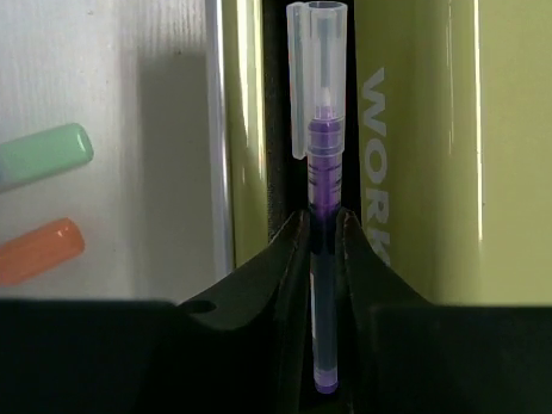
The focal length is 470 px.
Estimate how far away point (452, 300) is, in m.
0.154
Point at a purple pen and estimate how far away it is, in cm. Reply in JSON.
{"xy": [316, 23], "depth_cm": 12.4}
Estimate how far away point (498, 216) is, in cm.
15.5
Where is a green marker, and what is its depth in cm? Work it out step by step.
Pixel: (6, 166)
Opposite edges: (16, 139), (29, 181)
Apparent size = sqrt((29 - 16)^2 + (181 - 139)^2) = 44 px
Real size ≈ 2.4 cm
Distance from the camera = focal length * real size / apparent size = 470 * 2.4 / 44 = 25.6 cm
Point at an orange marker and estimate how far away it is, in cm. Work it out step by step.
Pixel: (28, 255)
Opposite edges: (26, 234), (43, 271)
Apparent size = sqrt((43 - 26)^2 + (271 - 234)^2) = 41 px
Real size ≈ 2.3 cm
Distance from the camera = focal length * real size / apparent size = 470 * 2.3 / 41 = 26.4 cm
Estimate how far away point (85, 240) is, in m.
0.280
